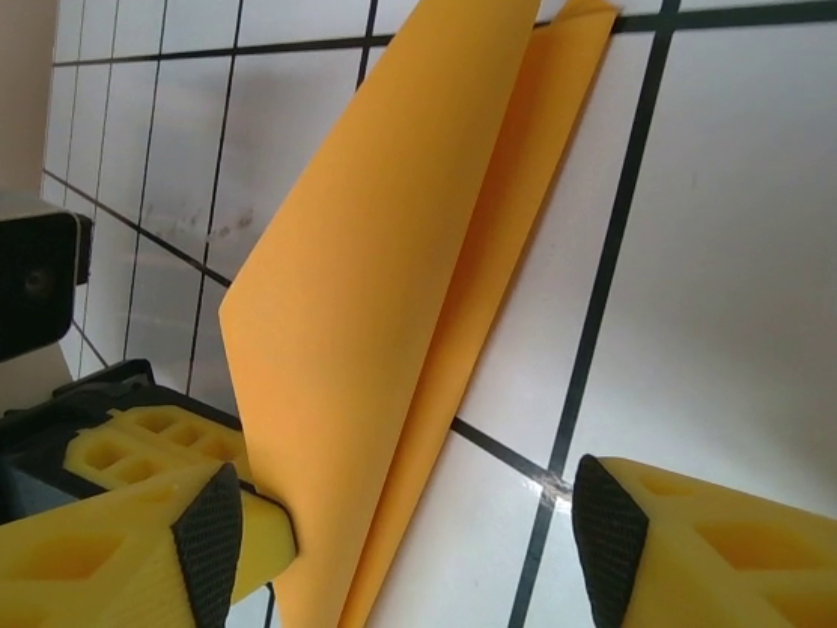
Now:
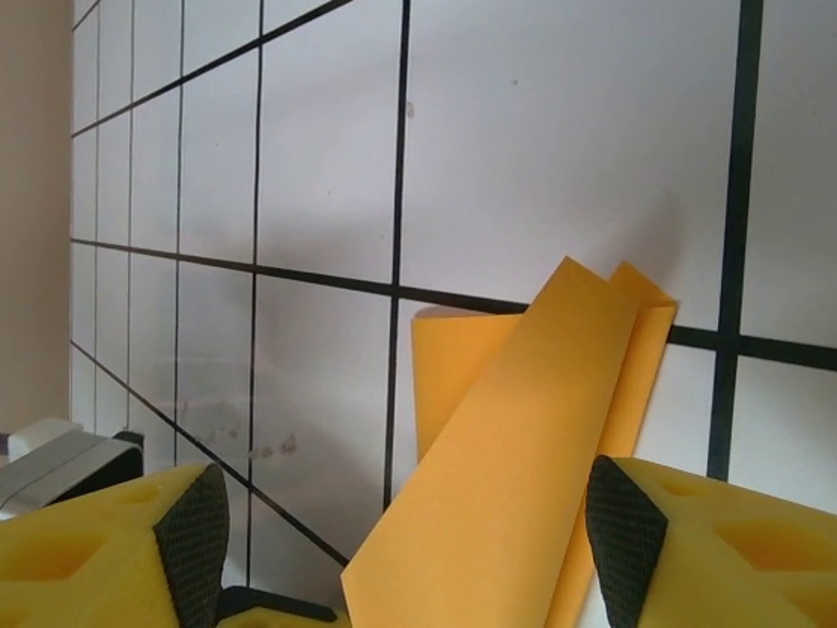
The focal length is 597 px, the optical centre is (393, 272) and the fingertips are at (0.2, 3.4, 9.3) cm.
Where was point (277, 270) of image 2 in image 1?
[256, 47]
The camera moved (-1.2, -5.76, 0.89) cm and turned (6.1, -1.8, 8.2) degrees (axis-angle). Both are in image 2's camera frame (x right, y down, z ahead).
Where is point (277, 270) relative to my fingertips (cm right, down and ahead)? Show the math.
In image 1: (256, 47)
Lens distortion: small
Without the rotation = (256, 47) rotated by (-6.1, 1.8, -8.2) degrees = (255, 138)
Shift in y = 138 - 270 = -132 px
Pixels from centre = 138 - 272 = -134 px
Depth = (focal length * move down - pixels from centre * move ahead) / shift = (597 * (-5.76) - (-134) * 0.89) / (-132) = (-3438.72 - (-119.26)) / (-132) = -3319.46 / (-132) = 25.1 cm
Right of the camera = (x - centre x) * depth / focal length = (277 - 393) * 25.1 / 597 = -4.9 cm
Down from the camera = (y - centre y) * depth / focal length = (270 - 272) * 25.1 / 597 = -0.1 cm
Offset = (right, down, depth) - fingertips = (-4.9, -0.1, 25.1) - (0.2, 3.4, 9.3) = (-5.1, -3.5, 15.8) cm
If I closed now, would that point be between the fingertips? no
